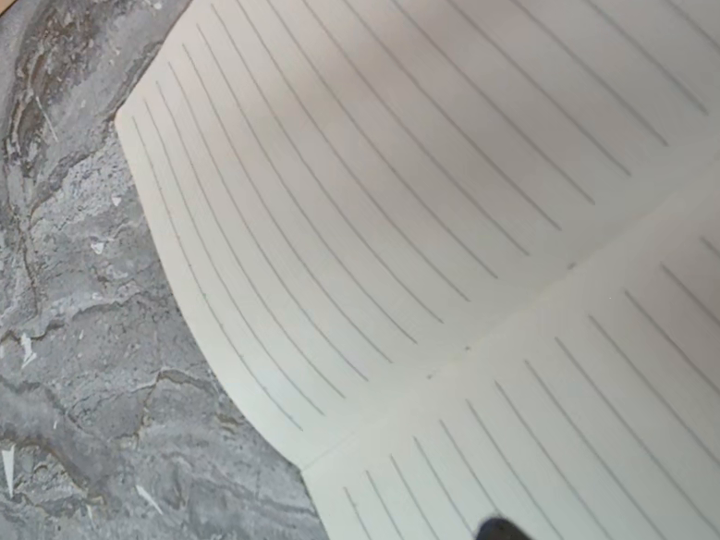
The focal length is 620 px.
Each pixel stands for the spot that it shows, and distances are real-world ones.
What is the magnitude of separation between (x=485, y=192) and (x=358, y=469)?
77mm

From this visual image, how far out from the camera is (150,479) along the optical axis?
0.22 meters

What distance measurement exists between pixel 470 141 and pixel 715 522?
8.7 cm

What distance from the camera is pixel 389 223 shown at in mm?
179

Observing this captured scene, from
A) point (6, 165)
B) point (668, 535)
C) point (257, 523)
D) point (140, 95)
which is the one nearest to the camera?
point (668, 535)

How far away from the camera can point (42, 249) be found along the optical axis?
24.5 cm

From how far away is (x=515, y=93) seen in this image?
16.6 centimetres

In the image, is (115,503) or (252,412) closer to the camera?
(252,412)

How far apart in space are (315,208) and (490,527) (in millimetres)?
103

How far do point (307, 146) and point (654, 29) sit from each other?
0.283 ft

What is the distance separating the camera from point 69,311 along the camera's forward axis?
0.777 ft

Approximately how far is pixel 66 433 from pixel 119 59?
0.14 m

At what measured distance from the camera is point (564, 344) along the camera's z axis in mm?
163

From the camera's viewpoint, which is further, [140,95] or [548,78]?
[140,95]

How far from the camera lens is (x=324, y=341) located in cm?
18.8

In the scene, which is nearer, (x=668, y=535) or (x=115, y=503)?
(x=668, y=535)

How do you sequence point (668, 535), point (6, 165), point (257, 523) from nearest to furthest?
1. point (668, 535)
2. point (257, 523)
3. point (6, 165)

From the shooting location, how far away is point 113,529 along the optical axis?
225 millimetres

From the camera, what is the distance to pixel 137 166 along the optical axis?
0.22m

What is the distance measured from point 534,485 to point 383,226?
0.07m

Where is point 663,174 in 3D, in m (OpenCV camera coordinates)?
(0.061, -0.020, 0.155)

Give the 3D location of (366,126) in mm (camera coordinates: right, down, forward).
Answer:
(0, -39, 182)

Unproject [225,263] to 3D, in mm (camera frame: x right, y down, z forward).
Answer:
(-45, -2, 202)
